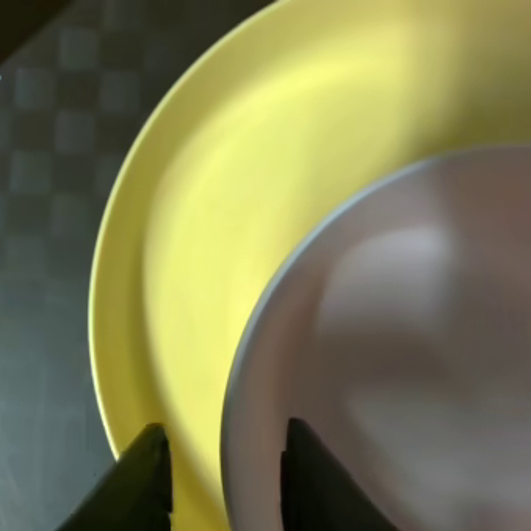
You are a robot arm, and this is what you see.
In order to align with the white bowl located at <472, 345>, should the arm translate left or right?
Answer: I'd say right.
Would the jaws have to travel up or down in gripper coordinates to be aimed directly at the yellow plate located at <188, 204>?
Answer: Move up.
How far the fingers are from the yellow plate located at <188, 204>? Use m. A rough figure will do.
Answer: About 0.07 m straight-line.
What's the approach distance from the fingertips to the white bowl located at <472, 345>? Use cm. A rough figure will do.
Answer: I'd say 4 cm.
